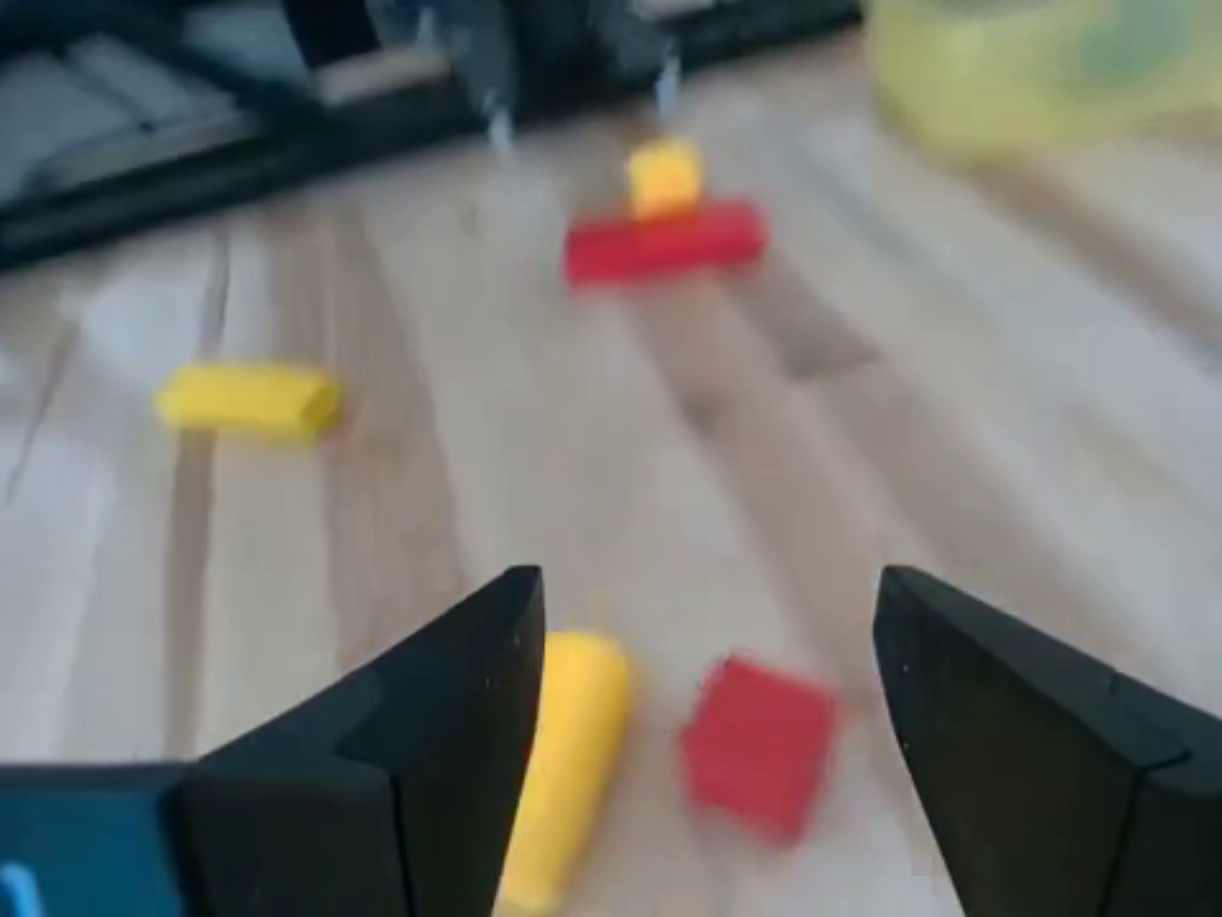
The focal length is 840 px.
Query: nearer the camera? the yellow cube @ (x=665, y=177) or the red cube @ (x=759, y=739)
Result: the red cube
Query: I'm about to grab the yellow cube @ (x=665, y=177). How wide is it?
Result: ~3.5 centimeters
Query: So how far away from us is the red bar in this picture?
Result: ~36.9 centimeters
